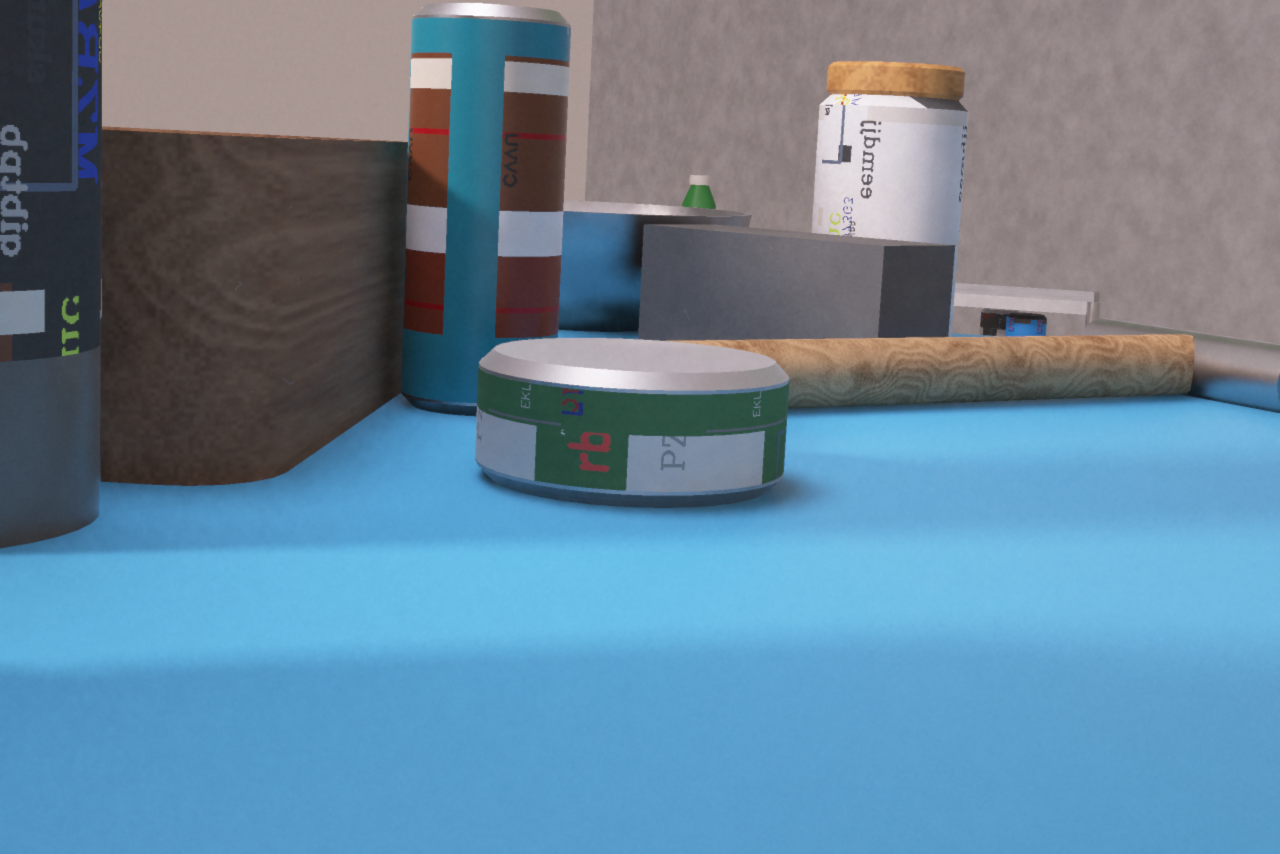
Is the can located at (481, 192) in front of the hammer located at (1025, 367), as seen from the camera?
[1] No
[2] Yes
2
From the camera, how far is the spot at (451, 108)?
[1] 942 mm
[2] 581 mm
2
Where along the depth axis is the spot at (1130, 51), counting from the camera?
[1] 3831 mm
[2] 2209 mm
1
